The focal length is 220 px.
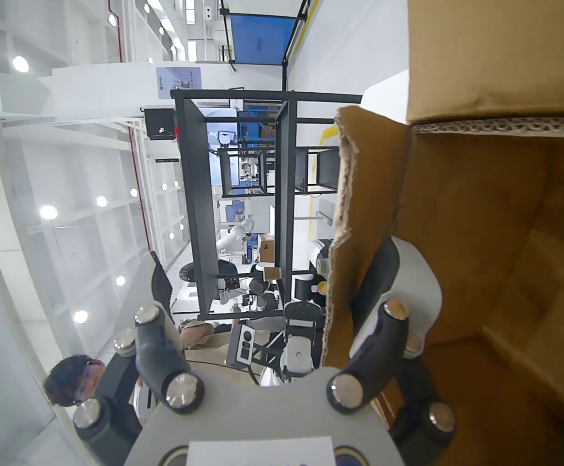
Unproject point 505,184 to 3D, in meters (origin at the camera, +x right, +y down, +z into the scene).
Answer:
(0.193, -0.041, 0.181)

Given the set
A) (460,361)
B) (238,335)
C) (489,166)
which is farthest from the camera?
(238,335)

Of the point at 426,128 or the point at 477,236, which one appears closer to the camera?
the point at 426,128

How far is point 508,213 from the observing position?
194 mm

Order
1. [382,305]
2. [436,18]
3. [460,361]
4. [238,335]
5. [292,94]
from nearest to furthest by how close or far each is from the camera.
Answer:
[382,305]
[436,18]
[460,361]
[238,335]
[292,94]

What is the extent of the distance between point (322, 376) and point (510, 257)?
0.879ft

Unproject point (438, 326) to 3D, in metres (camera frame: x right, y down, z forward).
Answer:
(0.171, 0.104, 0.240)

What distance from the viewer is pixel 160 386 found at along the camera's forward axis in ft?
0.201

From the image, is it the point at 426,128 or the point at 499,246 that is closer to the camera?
the point at 426,128

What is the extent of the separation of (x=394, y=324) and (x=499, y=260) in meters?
0.231

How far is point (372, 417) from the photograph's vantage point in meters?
0.061

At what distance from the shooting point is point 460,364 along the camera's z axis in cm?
23.4

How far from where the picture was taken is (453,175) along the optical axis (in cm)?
17.1

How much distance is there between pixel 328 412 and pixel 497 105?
13.9cm

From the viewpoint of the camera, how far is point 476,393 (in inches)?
8.23

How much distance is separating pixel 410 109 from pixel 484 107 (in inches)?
2.19

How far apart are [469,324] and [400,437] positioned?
0.838 ft

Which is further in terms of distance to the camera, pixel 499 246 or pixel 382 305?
pixel 499 246

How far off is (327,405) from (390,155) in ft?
0.504

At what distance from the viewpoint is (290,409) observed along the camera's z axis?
0.060 meters

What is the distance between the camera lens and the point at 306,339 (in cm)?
36.6

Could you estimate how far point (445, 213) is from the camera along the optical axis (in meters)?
0.184

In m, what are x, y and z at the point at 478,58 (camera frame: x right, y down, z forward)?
(0.092, -0.081, 0.093)
